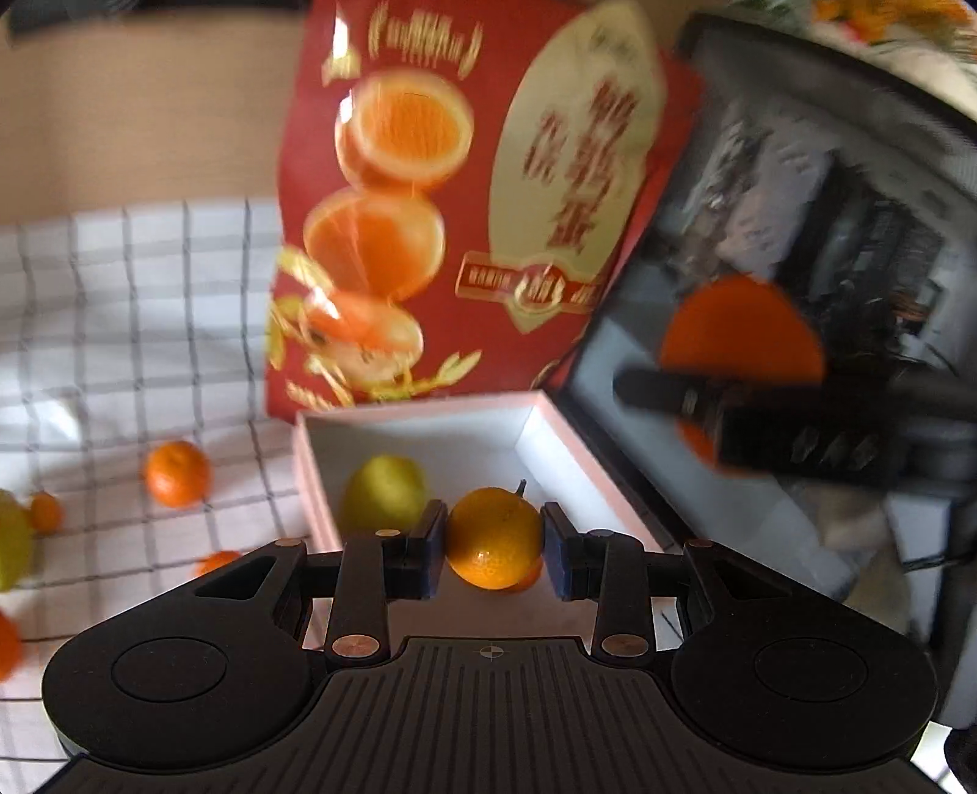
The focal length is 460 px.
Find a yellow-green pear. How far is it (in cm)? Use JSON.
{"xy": [381, 492], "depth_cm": 26.2}
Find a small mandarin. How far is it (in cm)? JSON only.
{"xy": [493, 538], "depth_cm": 12.8}
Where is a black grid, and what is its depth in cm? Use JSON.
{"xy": [152, 336], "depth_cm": 27.3}
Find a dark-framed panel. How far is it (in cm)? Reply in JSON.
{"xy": [824, 245], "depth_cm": 23.8}
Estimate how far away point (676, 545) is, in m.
0.361
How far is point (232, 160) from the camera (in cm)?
24.8
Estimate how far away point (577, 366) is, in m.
0.436
